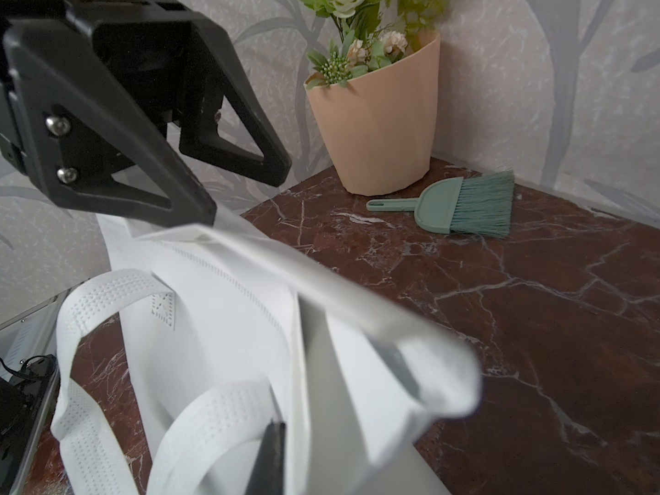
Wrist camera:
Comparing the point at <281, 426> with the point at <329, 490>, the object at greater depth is the point at <281, 426>.
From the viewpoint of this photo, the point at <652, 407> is 24.4 centimetres away.
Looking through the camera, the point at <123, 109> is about 10.1 centimetres away.
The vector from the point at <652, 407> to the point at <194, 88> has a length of 35.5 centimetres.
